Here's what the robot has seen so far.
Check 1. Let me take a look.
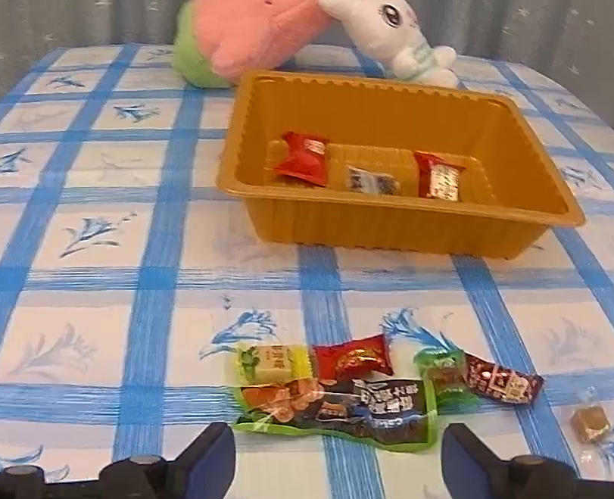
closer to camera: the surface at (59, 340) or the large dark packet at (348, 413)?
Looks like the large dark packet at (348, 413).
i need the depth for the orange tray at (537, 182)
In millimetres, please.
It's about 456 mm away.
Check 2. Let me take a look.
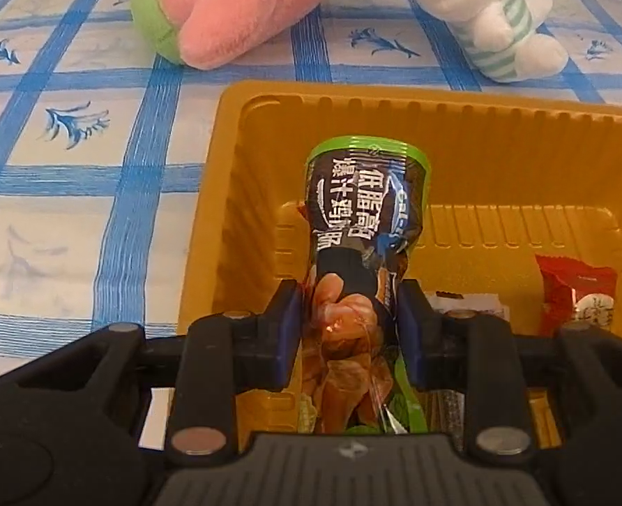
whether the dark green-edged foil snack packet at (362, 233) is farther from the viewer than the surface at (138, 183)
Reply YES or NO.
NO.
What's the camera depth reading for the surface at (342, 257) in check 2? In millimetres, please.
The surface at (342, 257) in check 2 sits about 157 mm away.
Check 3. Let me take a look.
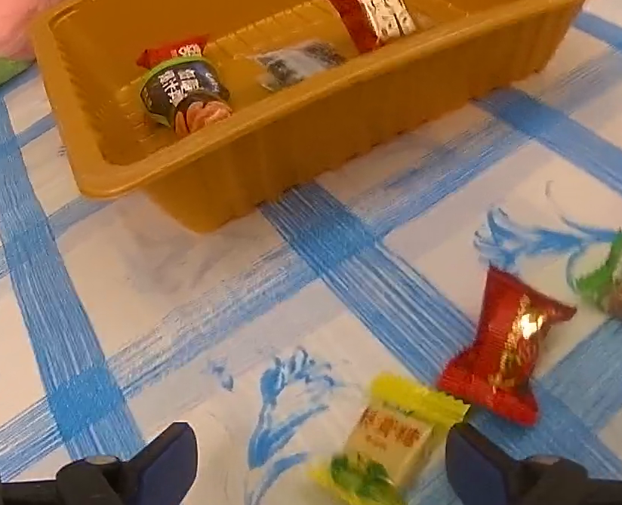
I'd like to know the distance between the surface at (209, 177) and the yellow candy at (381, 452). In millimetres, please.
It comes to 118 mm.
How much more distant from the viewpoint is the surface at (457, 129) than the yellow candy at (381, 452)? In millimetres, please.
The gap is 107 mm.
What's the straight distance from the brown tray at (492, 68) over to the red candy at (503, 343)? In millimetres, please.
Roughly 152 mm.
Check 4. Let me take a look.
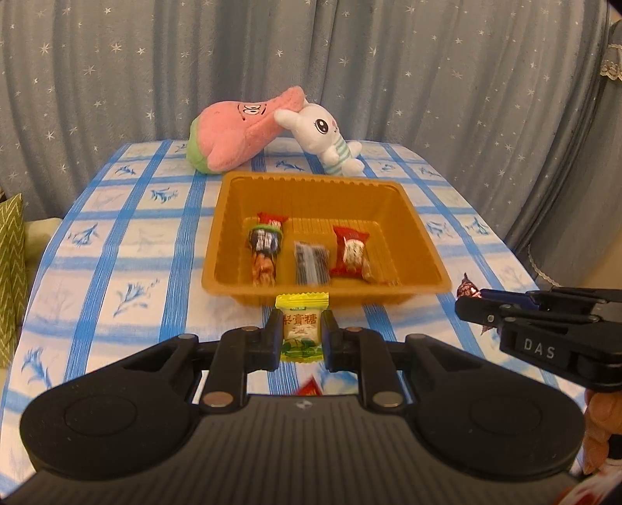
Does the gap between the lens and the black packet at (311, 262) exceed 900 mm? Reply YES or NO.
NO.
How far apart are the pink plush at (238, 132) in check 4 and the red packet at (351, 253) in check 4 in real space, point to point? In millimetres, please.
That's roughly 293 mm.
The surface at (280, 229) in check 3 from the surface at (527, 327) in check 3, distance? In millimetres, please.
My estimate is 112 mm.
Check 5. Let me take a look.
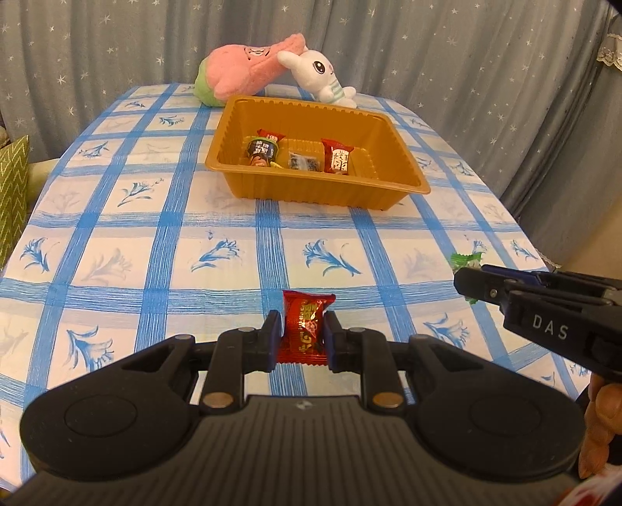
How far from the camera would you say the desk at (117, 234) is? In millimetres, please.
It's 287 mm away.
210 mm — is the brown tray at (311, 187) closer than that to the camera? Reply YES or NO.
NO.
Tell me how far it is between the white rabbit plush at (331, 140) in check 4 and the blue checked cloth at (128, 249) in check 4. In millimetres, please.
Somewhere around 389 mm.
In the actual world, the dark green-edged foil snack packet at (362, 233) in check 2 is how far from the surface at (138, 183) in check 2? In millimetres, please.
Looks like 198 mm.
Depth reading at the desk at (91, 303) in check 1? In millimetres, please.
About 370 mm.
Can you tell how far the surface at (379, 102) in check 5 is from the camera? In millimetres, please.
Depth: 739 mm.
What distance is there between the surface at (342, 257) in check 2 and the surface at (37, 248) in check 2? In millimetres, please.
Roughly 207 mm.
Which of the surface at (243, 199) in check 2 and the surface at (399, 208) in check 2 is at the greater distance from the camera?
Looks like the surface at (243, 199) in check 2.
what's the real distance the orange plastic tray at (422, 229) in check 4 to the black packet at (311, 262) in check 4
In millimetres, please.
Roughly 157 mm in a straight line.
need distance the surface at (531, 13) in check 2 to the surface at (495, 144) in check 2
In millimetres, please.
Just about 188 mm.
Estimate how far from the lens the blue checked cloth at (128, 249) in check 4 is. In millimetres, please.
That's 365 mm.
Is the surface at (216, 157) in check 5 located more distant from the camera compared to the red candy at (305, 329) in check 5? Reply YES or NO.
YES.
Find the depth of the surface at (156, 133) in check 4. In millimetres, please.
666 mm.
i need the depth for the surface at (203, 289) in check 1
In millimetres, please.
It's roughly 391 mm from the lens.
